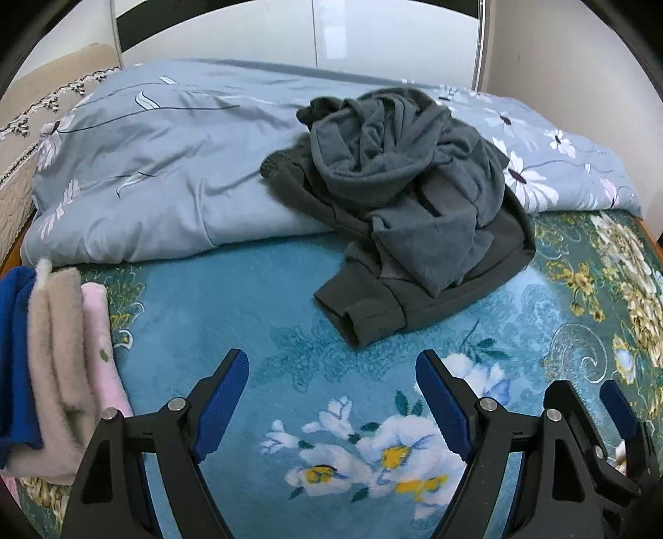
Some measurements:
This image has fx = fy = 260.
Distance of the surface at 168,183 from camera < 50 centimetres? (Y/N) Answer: Y
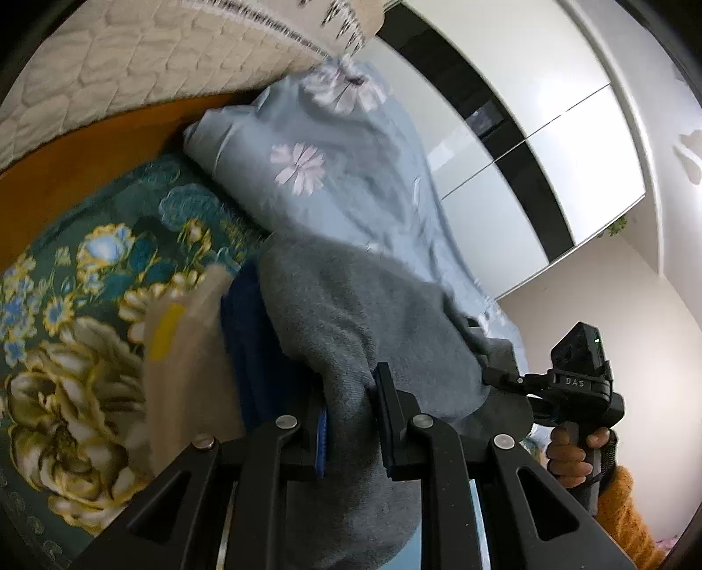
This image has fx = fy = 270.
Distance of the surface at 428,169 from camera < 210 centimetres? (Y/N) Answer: Y
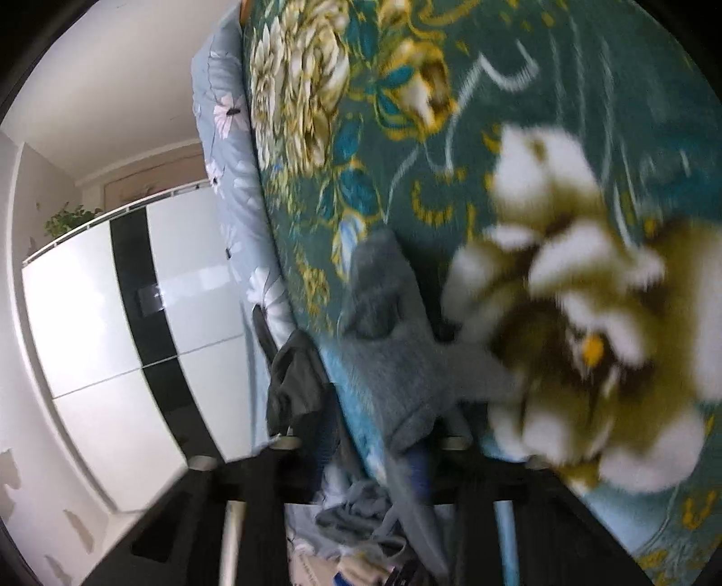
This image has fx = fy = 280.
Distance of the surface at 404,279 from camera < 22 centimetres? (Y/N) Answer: Y
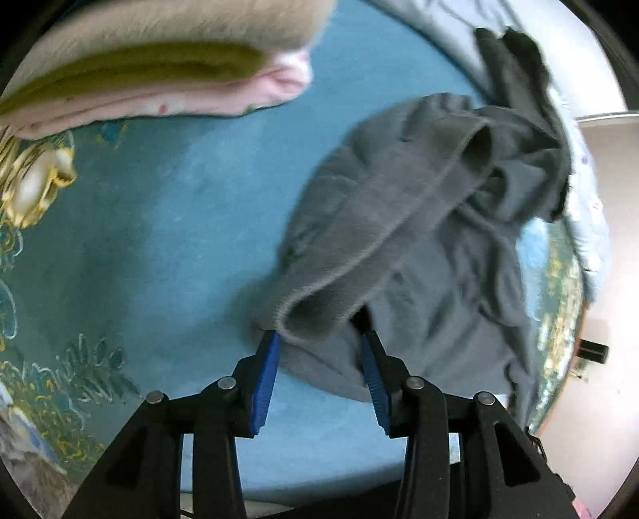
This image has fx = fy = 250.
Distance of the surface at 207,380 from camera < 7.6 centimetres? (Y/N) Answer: N
